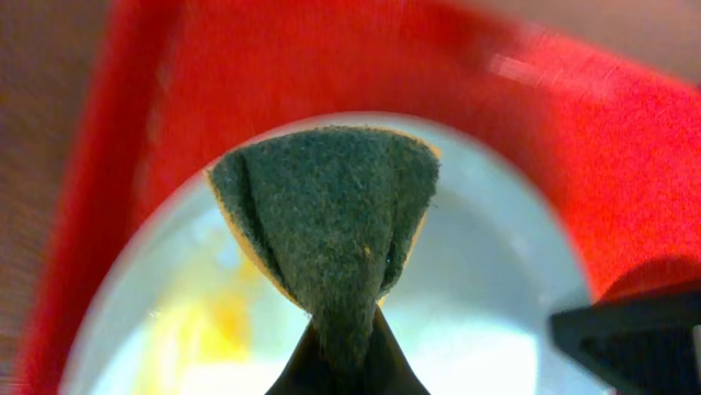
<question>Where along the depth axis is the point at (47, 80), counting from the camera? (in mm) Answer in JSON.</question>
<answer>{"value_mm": 128}</answer>
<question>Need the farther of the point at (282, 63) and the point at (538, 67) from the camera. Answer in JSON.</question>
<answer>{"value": "point at (538, 67)"}</answer>
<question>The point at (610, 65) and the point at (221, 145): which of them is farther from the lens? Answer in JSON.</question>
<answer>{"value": "point at (610, 65)"}</answer>
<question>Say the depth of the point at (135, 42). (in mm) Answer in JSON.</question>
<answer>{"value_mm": 138}</answer>
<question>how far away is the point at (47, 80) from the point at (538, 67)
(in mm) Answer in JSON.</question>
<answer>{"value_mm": 232}</answer>
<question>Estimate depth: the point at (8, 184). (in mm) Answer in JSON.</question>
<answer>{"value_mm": 119}</answer>
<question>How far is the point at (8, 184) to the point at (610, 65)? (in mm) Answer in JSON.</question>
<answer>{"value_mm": 314}</answer>
